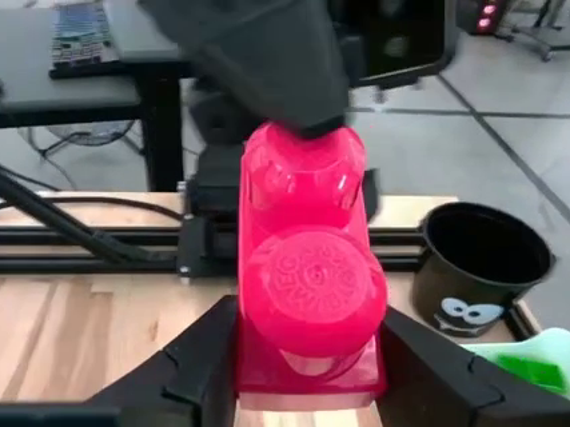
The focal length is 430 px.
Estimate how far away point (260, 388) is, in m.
0.090
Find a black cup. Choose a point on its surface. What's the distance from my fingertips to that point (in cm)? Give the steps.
Where the fingertips would meet: at (306, 316), depth ≈ 10.9 cm
Black cup: at (486, 258), depth ≈ 57.0 cm
Ahead = object depth - fingertip depth = 57.0 - 10.9 = 46.1 cm
Right of the fingertips ≈ 28.3 cm
Down from the fingertips ≈ 0.2 cm
Total distance = sqrt(ahead^2 + right^2 + down^2) = sqrt(46.1^2 + 28.3^2 + 0.2^2) = 54.1 cm
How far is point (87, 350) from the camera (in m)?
0.495
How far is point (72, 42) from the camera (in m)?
0.958
